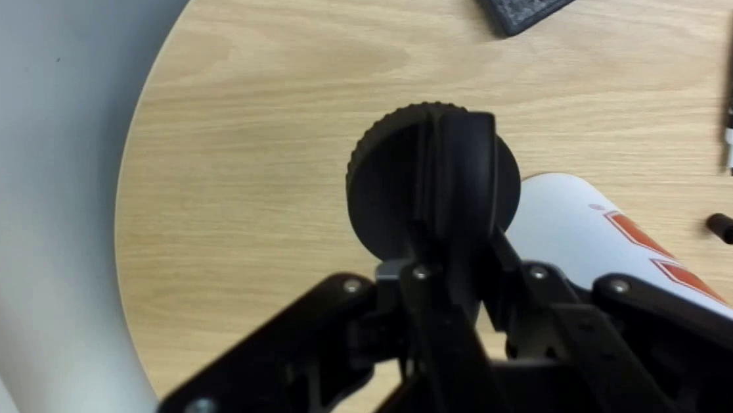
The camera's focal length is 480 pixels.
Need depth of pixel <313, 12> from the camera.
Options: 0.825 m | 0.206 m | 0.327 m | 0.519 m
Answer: 0.327 m
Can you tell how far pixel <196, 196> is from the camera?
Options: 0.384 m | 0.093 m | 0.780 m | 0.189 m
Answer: 0.384 m
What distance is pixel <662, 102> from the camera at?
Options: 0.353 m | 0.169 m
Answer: 0.353 m
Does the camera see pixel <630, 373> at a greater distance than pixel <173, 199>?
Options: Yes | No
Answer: No
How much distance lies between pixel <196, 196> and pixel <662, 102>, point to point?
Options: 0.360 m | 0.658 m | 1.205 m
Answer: 0.360 m
